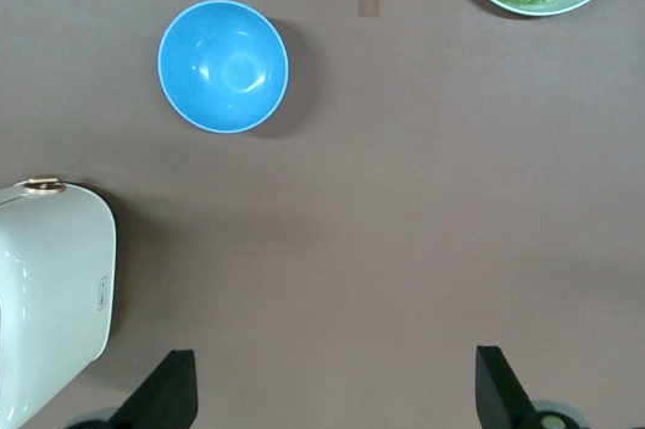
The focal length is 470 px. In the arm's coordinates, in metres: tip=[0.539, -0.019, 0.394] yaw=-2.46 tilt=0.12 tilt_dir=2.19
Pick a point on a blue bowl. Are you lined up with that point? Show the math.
Blue bowl: at (222, 67)
Where the gripper would land: (362, 159)
Error right in the picture ≈ -0.154 m
Error up in the picture ≈ 0.108 m
Picture right, in the arm's axes = (cos(yaw), sin(yaw)) = (cos(-2.46), sin(-2.46)) = (-0.777, -0.630)
Picture up, in the arm's axes = (-sin(yaw), cos(yaw)) = (0.630, -0.777)
Move = error right · picture right + error up · picture up = -0.154 · (-0.777, -0.630) + 0.108 · (0.630, -0.777) = (0.188, 0.013) m
Target = tip + move = (0.539, -0.019) + (0.188, 0.013) = (0.727, -0.006) m
Length of the move = √(0.188² + 0.013²) = 0.188 m
Lined up (within 0.02 m)? 0.188 ≥ 0.02, so no
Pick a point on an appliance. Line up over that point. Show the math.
Appliance: at (42, 296)
Where the gripper would land: (362, 159)
Error right in the picture ≈ -0.304 m
Error up in the picture ≈ -0.103 m
Picture right, in the arm's axes = (cos(yaw), sin(yaw)) = (cos(-2.46), sin(-2.46)) = (-0.777, -0.630)
Picture up, in the arm's axes = (-sin(yaw), cos(yaw)) = (0.630, -0.777)
Move = error right · picture right + error up · picture up = -0.304 · (-0.777, -0.630) + (-0.103) · (0.630, -0.777) = (0.171, 0.272) m
Target = tip + move = (0.539, -0.019) + (0.171, 0.272) = (0.710, 0.253) m
Length of the move = √(0.171² + 0.272²) = 0.321 m
Lined up already (within 0.02 m)? 0.321 ≥ 0.02, so no
